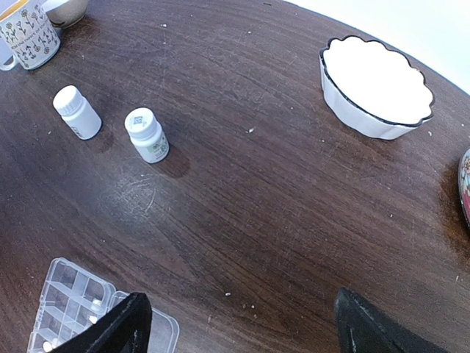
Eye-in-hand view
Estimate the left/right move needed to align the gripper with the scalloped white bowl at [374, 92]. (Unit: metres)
0.159 metres right
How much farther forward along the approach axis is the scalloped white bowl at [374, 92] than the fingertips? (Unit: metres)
0.209 metres
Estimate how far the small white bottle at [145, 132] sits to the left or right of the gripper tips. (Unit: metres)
0.077 metres left
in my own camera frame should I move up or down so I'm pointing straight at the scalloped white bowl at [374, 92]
up
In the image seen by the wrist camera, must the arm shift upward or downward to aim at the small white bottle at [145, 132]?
up
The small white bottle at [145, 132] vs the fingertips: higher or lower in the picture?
higher
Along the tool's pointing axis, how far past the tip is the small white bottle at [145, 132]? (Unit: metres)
0.125 metres
